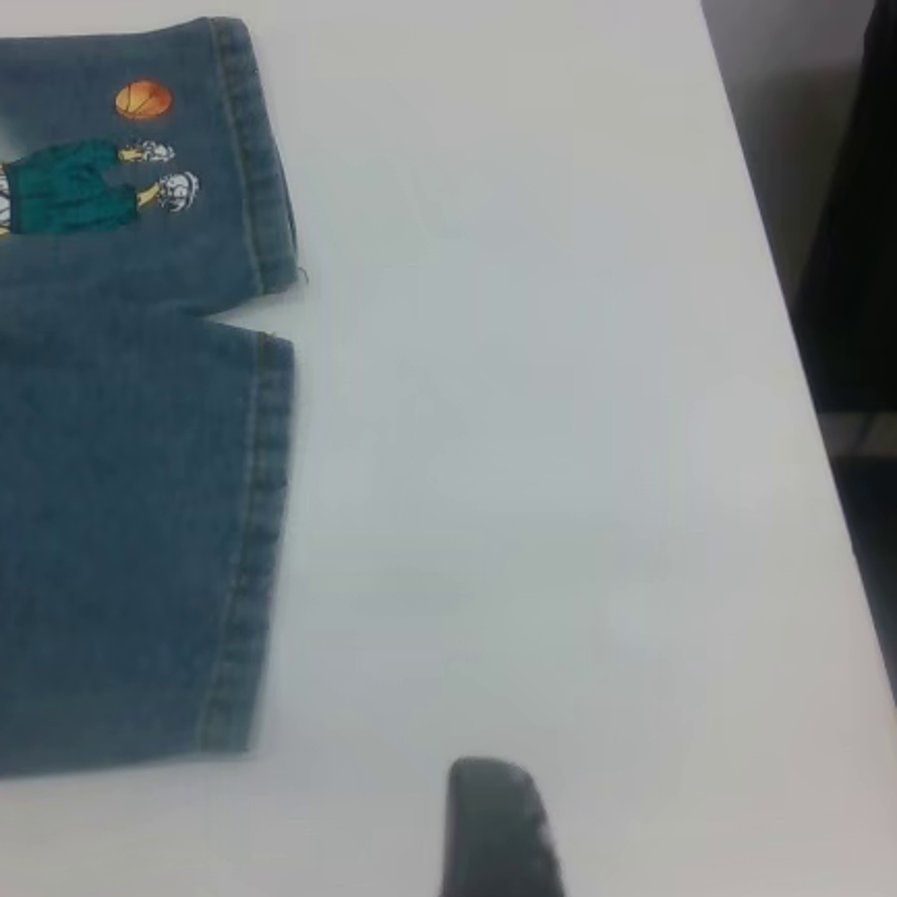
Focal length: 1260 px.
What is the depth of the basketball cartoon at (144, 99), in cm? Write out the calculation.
Physical span ≈ 2.8 cm
Endpoints: (117, 99), (172, 99)
Span in the image = 172 − 117 = 55 px
Depth = focal length × physical span / span in the image = 1260 × 2.8 / 55 = 64.1 cm
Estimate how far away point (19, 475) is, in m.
0.497
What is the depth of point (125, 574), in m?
0.471
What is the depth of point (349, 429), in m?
0.503
